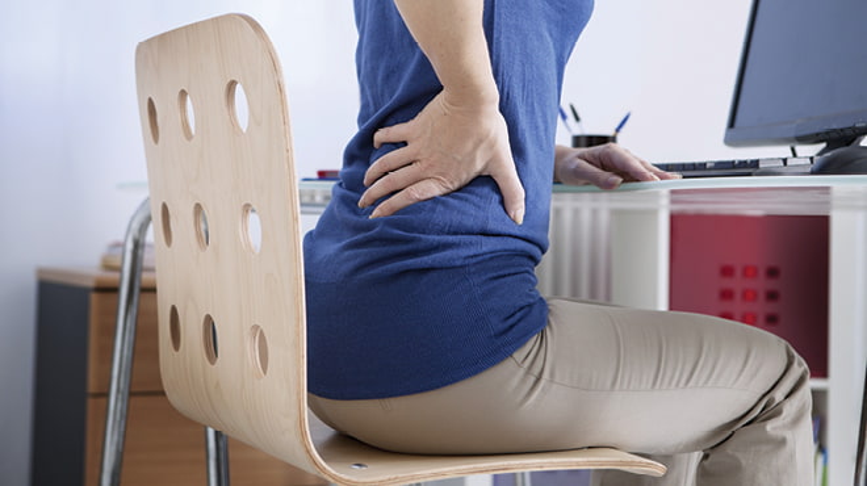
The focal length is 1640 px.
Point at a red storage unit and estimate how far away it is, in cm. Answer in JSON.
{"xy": [755, 275], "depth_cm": 323.6}
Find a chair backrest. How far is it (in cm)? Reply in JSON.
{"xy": [226, 231], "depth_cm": 166.7}
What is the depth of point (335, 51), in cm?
350.8
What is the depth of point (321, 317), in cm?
168.1
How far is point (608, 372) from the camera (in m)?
1.661
